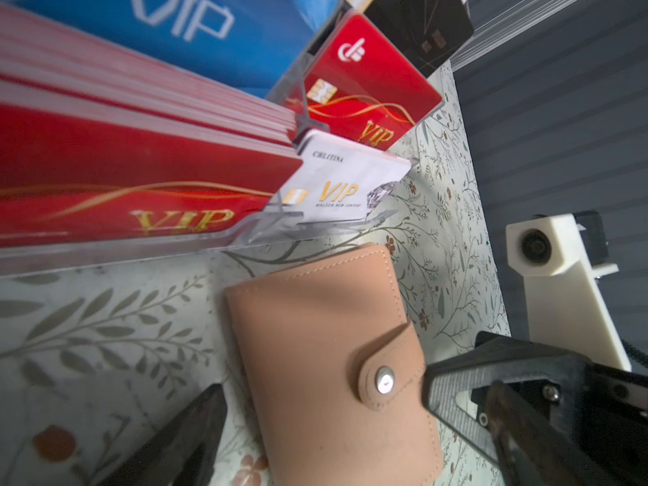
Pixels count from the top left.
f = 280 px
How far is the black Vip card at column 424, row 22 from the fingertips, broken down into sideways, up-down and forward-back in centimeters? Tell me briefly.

Looks like 3.4 cm right, 11.4 cm up and 9.4 cm forward.

